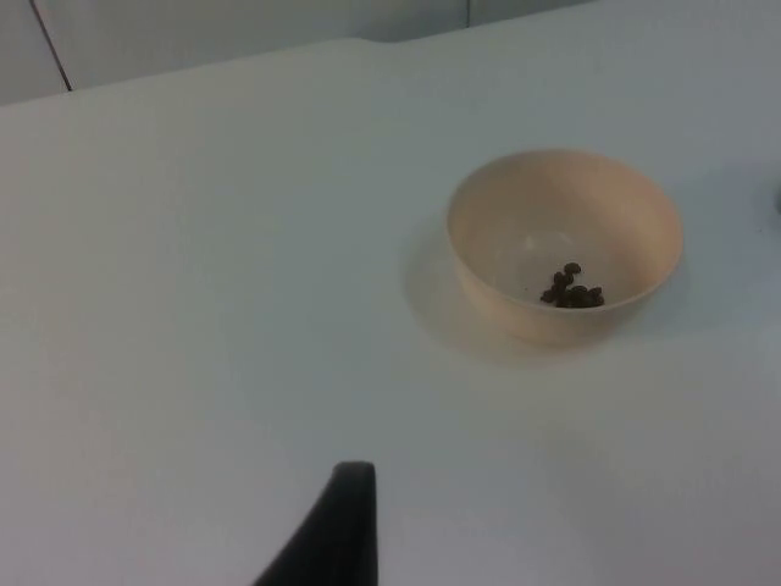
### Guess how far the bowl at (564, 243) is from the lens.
~21.3 inches.

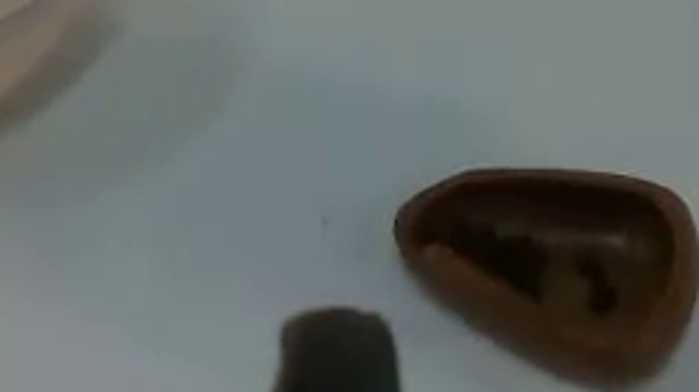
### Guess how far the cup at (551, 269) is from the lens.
~21.4 inches.

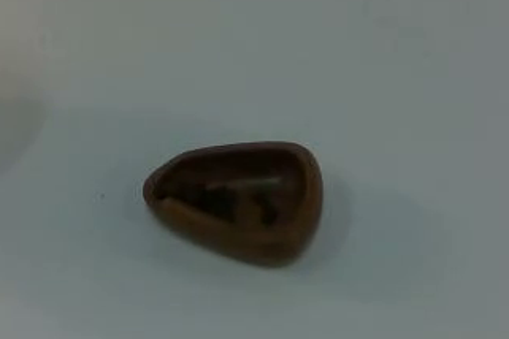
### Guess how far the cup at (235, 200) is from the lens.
~20.1 inches.

